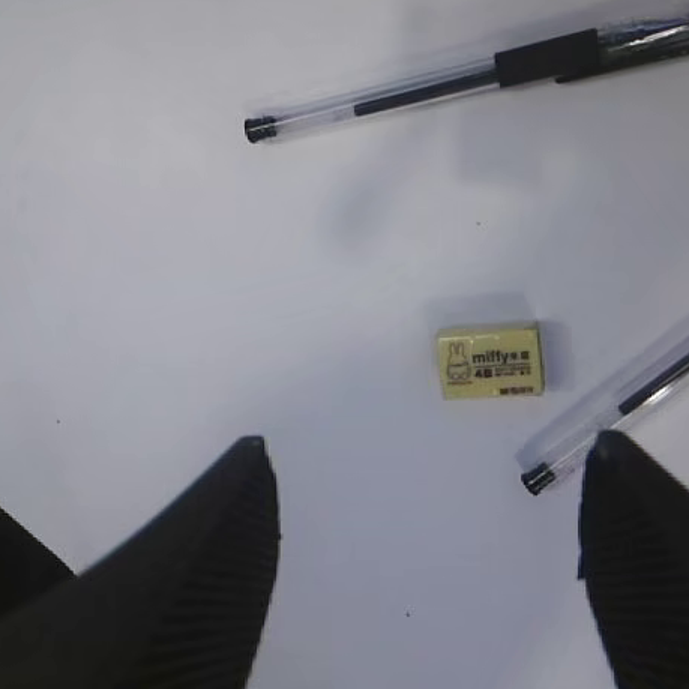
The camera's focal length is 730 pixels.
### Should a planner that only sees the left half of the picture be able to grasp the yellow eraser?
no

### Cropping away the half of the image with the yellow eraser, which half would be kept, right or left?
left

